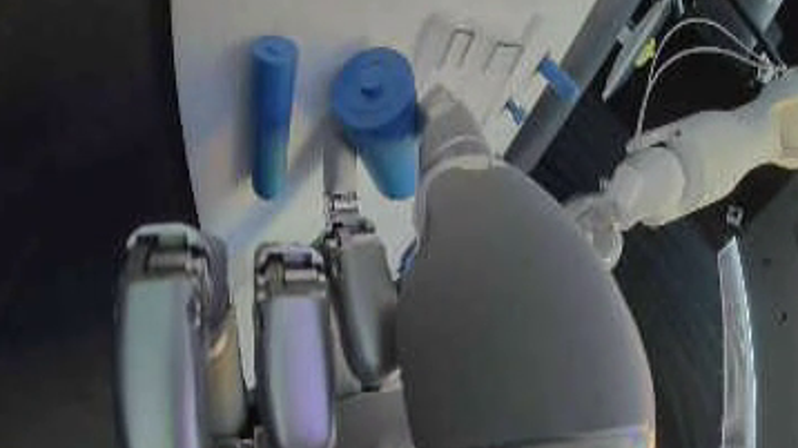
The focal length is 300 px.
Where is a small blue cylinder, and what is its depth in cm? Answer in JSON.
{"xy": [275, 59], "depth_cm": 7.7}
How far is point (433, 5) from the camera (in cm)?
12.9
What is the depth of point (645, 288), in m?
1.34
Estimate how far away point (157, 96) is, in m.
0.07
